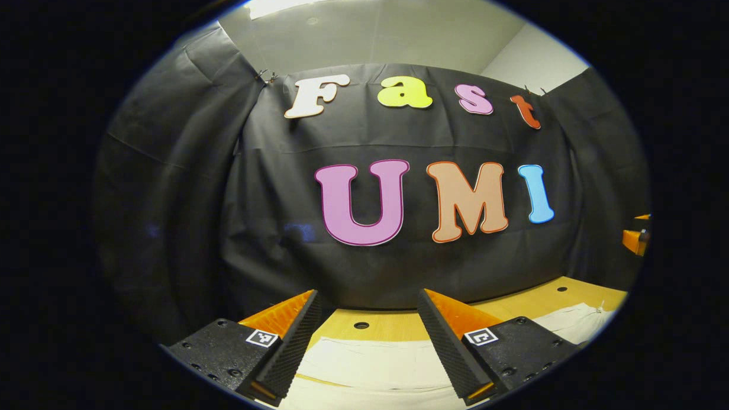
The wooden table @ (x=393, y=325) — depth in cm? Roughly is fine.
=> 50
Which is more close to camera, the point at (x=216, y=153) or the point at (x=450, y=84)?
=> point at (x=216, y=153)
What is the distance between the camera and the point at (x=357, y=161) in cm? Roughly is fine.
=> 64
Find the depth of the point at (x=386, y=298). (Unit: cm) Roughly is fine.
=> 59
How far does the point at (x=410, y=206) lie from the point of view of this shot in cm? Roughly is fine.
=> 59
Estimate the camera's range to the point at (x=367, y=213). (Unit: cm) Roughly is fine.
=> 61
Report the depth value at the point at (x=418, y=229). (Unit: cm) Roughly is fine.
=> 58
